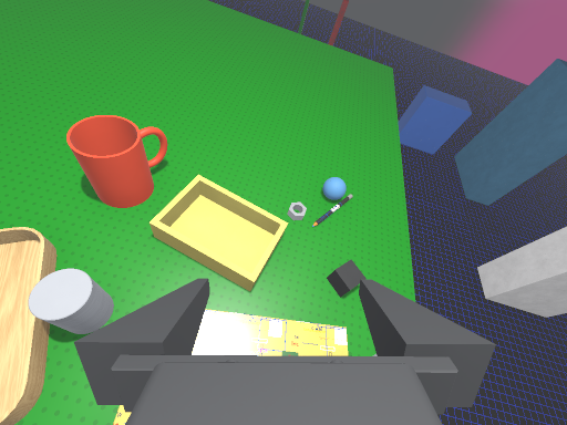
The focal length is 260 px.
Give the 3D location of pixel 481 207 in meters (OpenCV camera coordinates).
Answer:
(1.507, -0.038, 1.976)

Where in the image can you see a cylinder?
[71,301]

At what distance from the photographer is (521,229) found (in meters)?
1.939

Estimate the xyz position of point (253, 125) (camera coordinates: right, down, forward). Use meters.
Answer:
(-0.061, -0.173, 0.515)

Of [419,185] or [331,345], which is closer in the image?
[331,345]

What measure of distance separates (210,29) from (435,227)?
67.41 inches

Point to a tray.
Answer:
[219,230]

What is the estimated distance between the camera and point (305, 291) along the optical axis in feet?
1.146

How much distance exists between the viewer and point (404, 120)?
2114 millimetres

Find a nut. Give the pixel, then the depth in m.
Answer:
[299,208], 0.418 m

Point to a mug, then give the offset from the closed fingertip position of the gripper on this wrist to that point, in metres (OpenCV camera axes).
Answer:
(120, 170), offset (-0.191, -0.089, 0.160)

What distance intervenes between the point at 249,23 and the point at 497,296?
1796 millimetres

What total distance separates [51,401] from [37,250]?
0.525 ft

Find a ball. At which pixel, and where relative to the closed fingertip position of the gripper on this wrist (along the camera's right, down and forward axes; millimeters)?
(334, 188), offset (84, -79, 281)

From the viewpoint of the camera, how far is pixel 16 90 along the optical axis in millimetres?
426

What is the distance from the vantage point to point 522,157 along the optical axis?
1639mm

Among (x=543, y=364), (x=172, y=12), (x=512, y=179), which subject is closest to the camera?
(x=172, y=12)

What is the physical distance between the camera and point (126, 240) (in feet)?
1.089

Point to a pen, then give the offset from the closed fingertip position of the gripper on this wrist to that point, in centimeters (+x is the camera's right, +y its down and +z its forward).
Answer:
(332,210), offset (8.1, -4.3, 28.8)

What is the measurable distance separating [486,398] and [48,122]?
1827 millimetres

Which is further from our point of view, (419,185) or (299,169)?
(419,185)

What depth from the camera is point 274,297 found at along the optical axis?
0.335 m

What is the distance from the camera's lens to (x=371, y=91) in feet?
2.333
